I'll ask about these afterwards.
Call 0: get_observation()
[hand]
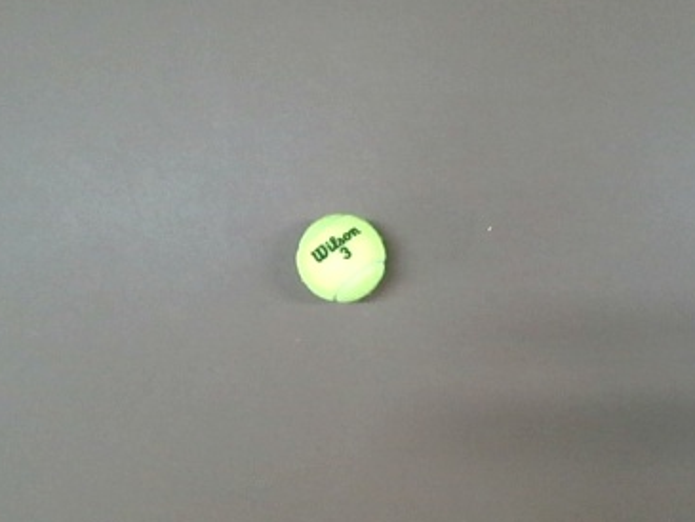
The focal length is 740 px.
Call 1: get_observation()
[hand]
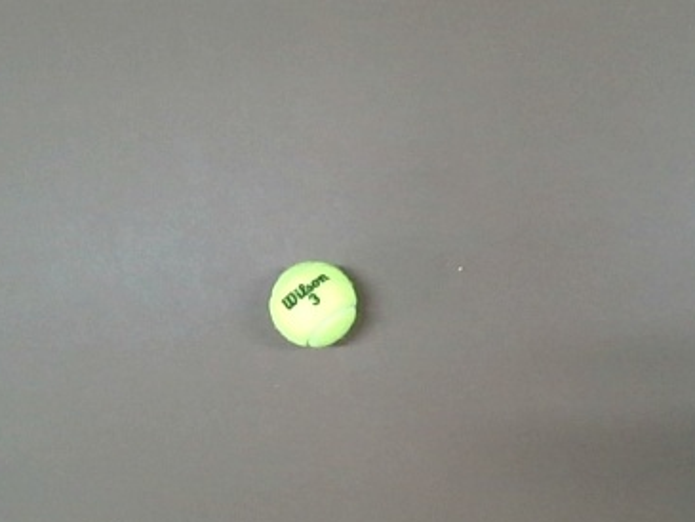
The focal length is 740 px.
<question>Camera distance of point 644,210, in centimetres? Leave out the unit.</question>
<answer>60.0</answer>
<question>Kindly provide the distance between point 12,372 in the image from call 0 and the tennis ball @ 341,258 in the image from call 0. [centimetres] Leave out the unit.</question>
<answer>30.7</answer>
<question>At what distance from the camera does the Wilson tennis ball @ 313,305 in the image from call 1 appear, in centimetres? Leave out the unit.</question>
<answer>56.7</answer>
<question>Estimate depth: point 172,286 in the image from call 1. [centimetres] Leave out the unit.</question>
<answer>64.2</answer>
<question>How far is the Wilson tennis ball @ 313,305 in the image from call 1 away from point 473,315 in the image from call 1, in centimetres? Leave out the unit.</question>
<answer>14.0</answer>
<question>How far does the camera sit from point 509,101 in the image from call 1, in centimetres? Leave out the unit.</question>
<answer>61.6</answer>
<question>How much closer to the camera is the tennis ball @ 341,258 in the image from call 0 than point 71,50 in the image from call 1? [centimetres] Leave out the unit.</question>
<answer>10.7</answer>
